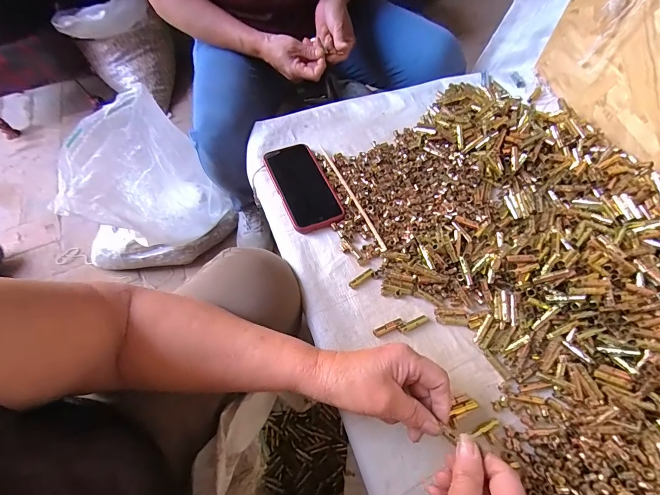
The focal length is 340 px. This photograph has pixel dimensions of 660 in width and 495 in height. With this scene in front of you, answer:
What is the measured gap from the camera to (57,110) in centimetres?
110.6

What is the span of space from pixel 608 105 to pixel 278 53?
0.54 metres

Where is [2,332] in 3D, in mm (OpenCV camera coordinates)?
(-211, 55, 218)

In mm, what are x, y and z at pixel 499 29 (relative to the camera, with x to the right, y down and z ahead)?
(322, -415, 645)

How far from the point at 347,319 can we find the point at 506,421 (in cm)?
20.9

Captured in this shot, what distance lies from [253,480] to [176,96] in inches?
43.31

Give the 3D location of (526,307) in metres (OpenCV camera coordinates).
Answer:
(0.244, 0.075, 0.420)

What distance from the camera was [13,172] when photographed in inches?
40.06

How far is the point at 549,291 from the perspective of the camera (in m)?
0.41

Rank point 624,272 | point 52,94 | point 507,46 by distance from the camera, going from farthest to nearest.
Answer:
point 52,94 → point 507,46 → point 624,272

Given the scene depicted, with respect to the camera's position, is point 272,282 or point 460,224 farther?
point 460,224

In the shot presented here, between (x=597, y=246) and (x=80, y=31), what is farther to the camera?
(x=80, y=31)

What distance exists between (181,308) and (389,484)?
275mm

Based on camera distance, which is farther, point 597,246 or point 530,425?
point 597,246

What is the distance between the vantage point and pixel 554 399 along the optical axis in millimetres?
388

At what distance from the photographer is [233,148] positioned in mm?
595

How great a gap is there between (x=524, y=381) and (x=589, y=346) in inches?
3.41

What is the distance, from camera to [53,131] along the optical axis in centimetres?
103.4

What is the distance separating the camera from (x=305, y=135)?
0.59 metres

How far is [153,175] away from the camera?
661mm

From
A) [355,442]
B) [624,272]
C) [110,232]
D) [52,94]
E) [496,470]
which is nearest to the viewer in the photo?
[496,470]

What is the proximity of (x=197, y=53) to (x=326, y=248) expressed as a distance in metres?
0.47

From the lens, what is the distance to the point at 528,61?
641 millimetres
